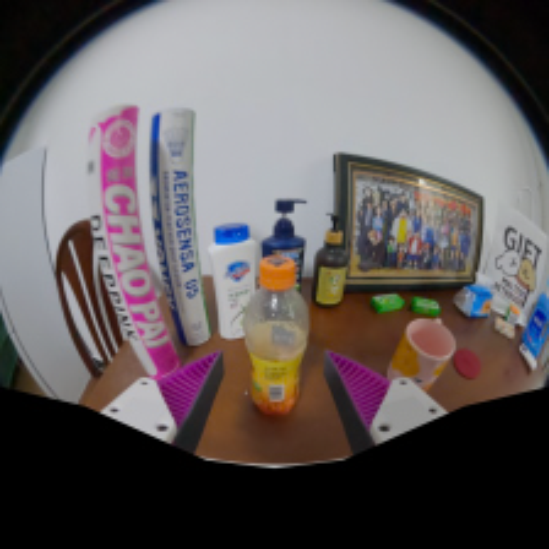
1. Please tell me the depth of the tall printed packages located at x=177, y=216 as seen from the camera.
I'd estimate 26.7 cm.
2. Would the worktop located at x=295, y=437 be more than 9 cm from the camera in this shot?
Yes
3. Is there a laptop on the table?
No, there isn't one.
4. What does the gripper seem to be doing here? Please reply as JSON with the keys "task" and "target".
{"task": "reaching to grasp a bottle", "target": "orange-capped drink bottle"}
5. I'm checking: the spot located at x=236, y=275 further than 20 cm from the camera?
Yes
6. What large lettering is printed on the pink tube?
The pink tube has "CHAO PAI" printed on it in large white letters.
